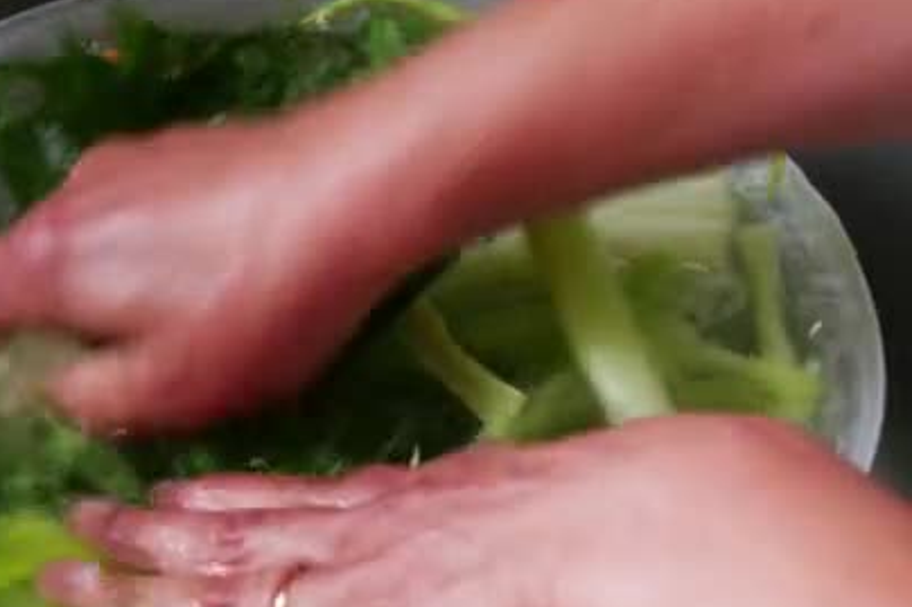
Work out how far the vegetable stem @ column 597, row 319 is from the camera's viewpoint. I'd say 29.3 inches.
What distance is the spot at pixel column 1, row 472 from the camera at? Depth: 28.7 inches.
What depth does the camera see the spot at pixel column 267, row 145 at? The spot at pixel column 267, row 145 sits about 26.6 inches away.
Can you tell how far the spot at pixel column 416, row 98 is from the camera? Roughly 25.9 inches from the viewpoint.
Roughly how far is the vegetable stem @ column 597, row 319 from the spot at pixel column 509, row 161 in the actual scene? Somewhere around 3.7 inches.
